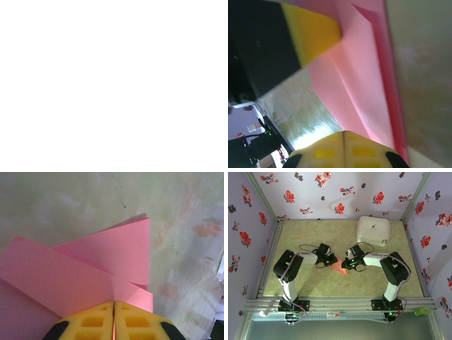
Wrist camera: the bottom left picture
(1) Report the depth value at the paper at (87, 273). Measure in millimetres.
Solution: Roughly 70 millimetres.
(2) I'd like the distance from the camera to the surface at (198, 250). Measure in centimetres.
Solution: Maybe 18.8 centimetres.
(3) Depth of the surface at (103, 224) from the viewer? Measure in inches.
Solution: Around 2.8 inches.
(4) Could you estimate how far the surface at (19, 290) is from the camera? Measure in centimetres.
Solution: 5.1 centimetres.
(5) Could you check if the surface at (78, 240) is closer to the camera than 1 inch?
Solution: no
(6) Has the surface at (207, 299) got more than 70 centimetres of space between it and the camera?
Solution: no
